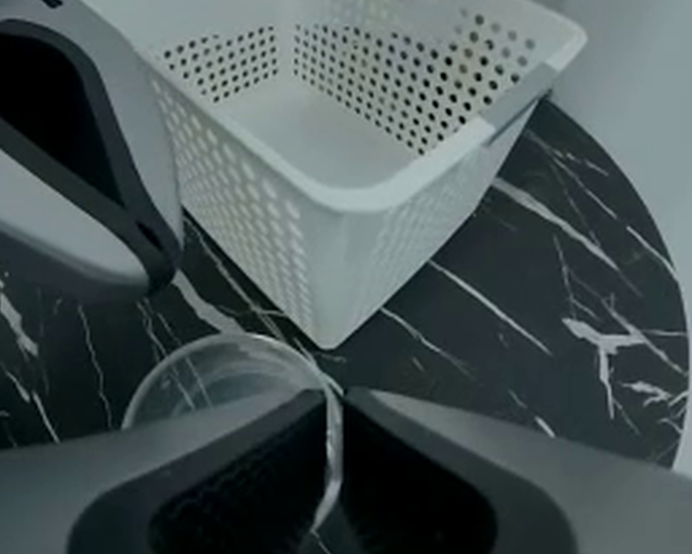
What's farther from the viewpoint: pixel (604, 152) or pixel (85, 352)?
Pixel (604, 152).
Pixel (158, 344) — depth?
32.8 cm.
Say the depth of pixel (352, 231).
16.8 cm.
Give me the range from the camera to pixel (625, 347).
35.2 cm.
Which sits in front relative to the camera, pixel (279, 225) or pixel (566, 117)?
Pixel (279, 225).
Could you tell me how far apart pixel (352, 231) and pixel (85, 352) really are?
28.3 cm.
